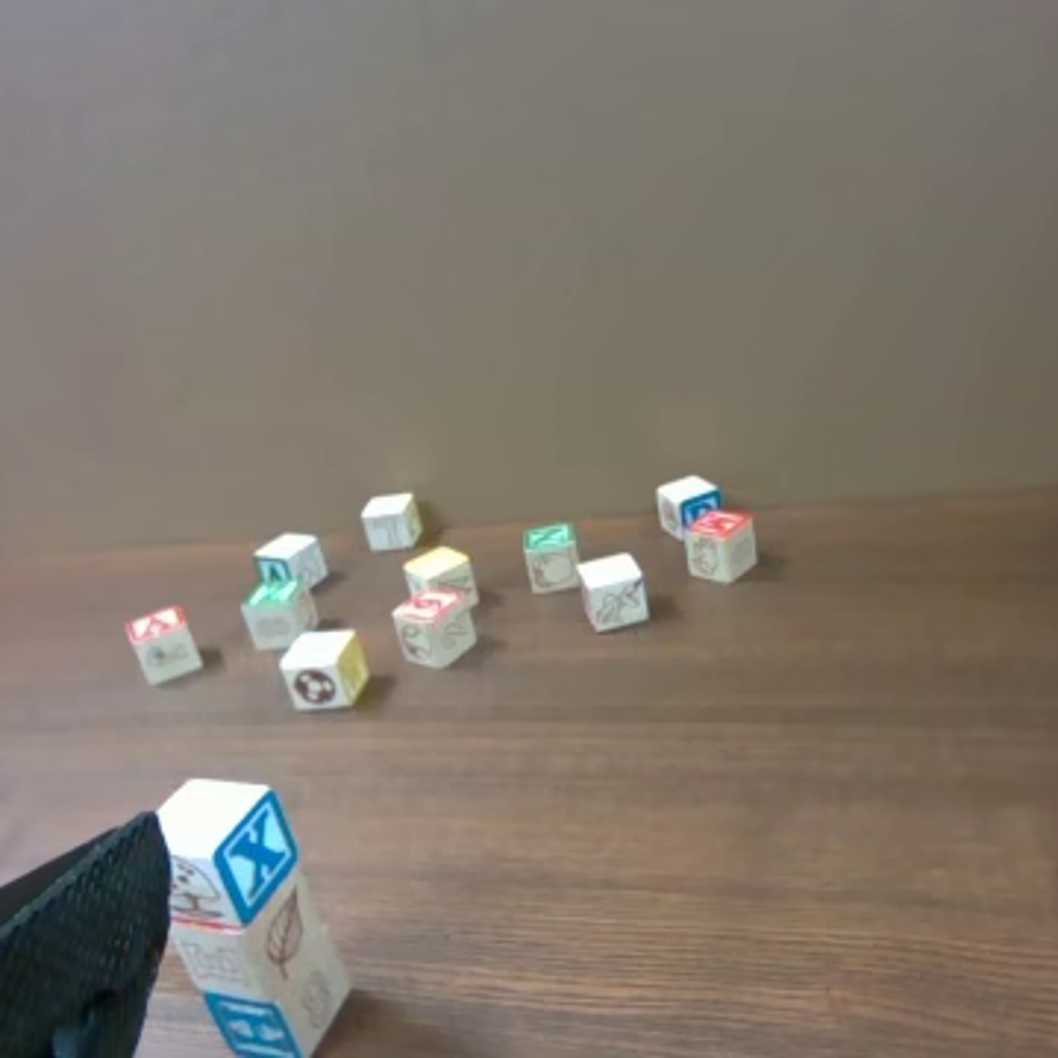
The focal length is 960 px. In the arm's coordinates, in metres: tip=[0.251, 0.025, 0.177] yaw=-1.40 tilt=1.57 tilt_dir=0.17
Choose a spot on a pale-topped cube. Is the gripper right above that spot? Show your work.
Pale-topped cube: at (321, 665)
Where the gripper would land: below the image
Error right in the image ≈ -0.180 m
Error up in the image ≈ 0.332 m
Image right, in the arm's axes = (cos(yaw), sin(yaw)) = (cos(-1.40), sin(-1.40)) = (0.170, -0.985)
Image up, in the arm's axes = (-sin(yaw), cos(yaw)) = (0.985, 0.170)
Move = error right × image right + error up × image up = -0.180 × (0.170, -0.985) + 0.332 × (0.985, 0.170) = (0.296, 0.234) m
New position = tip + move = (0.251, 0.025) + (0.296, 0.234) = (0.547, 0.259) m
Distance to move = √(0.296² + 0.234²) = 0.377 m
Lined up (within 0.02 m)? 0.377 ≥ 0.02, so no
